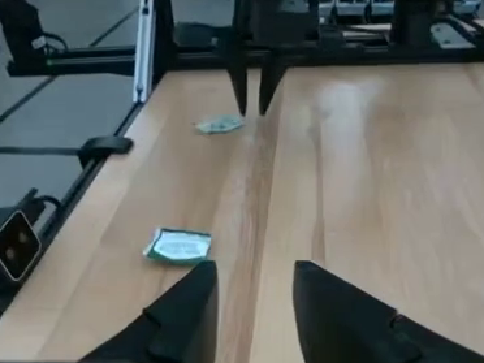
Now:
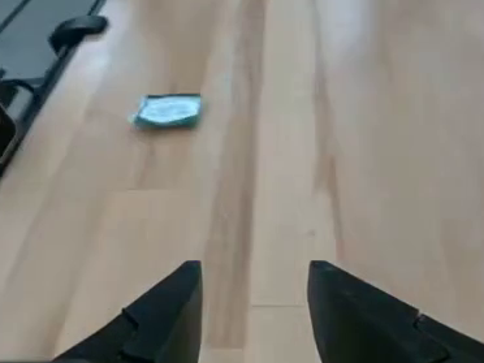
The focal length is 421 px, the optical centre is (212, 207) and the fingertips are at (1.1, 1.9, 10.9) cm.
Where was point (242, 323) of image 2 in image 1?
out of view
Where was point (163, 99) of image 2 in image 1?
[175, 234]
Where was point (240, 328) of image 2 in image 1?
out of view
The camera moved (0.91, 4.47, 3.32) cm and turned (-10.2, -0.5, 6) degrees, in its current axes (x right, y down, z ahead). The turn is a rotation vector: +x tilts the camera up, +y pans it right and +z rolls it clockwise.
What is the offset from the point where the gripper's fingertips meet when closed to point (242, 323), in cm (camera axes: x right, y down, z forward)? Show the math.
Same point in image 1: out of view, so can't triangulate
Depth ~ 20.1 cm
Right of the camera = (x - centre x) * depth / focal length = (242 - 212) * 20.1 / 421 = 1.4 cm
Down from the camera = (y - centre y) * depth / focal length = (323 - 207) * 20.1 / 421 = 5.5 cm
Offset = (right, down, depth) - fingertips = (1.4, 5.5, 20.1) - (1.1, 1.9, 10.9) = (0.3, 3.6, 9.2) cm
Between the fingers? no
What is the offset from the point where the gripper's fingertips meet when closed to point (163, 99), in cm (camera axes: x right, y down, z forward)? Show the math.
Same point in image 1: (175, 234)
Lens distortion: small
Corrected for the turn = (175, 234) rotated by (10.2, 0.5, -6) degrees = (178, 163)
Shift in y = 163 - 99 = 64 px
Pixels from centre = 163 - 207 = -44 px
Depth = (focal length * move down - pixels from centre * move ahead) / shift = (421 * 4.47 - (-44) * 3.32) / 64 = (1881.87 - (-146.08)) / 64 = 2027.95 / 64 = 31.7 cm
Right of the camera = (x - centre x) * depth / focal length = (163 - 212) * 31.7 / 421 = -3.7 cm
Down from the camera = (y - centre y) * depth / focal length = (99 - 207) * 31.7 / 421 = -8.1 cm
Offset = (right, down, depth) - fingertips = (-3.7, -8.1, 31.7) - (1.1, 1.9, 10.9) = (-4.8, -10.0, 20.8) cm
Between the fingers? no
